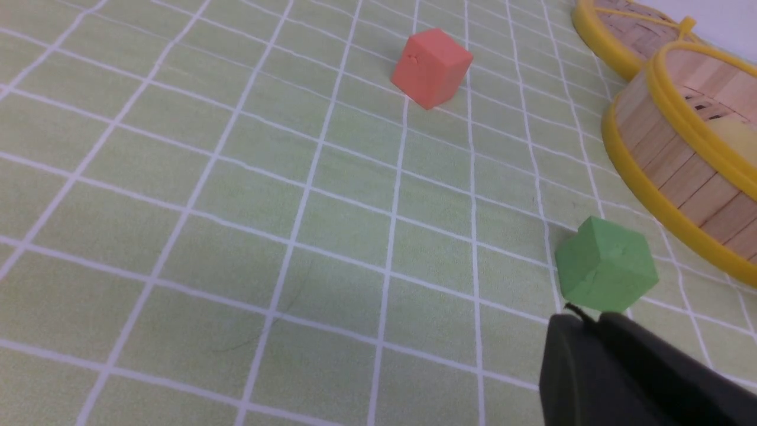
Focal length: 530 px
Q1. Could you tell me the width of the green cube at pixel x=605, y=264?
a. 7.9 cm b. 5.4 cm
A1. b.

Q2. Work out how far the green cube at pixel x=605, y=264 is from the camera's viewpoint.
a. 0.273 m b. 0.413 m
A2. a.

